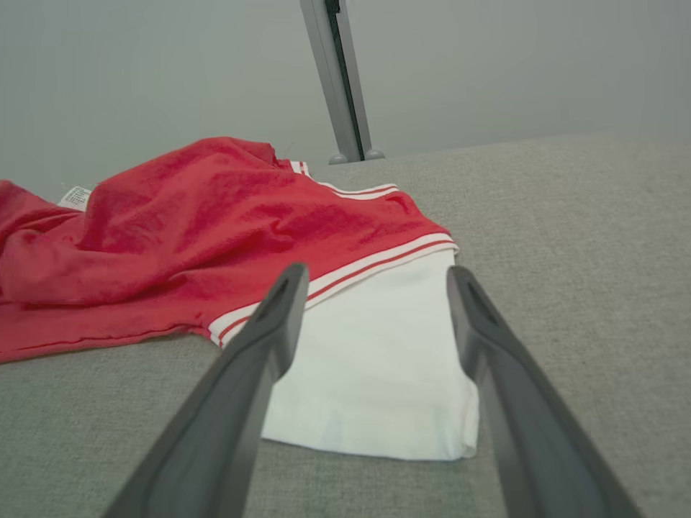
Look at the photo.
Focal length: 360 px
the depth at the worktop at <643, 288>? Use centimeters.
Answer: approximately 17.2 cm
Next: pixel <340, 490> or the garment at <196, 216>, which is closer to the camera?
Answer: pixel <340, 490>
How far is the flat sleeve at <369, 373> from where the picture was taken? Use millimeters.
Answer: approximately 169 mm
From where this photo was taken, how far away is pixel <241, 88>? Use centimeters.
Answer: approximately 61.3 cm
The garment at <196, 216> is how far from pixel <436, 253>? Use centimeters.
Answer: approximately 16.8 cm
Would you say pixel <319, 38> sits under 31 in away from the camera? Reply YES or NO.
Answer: YES
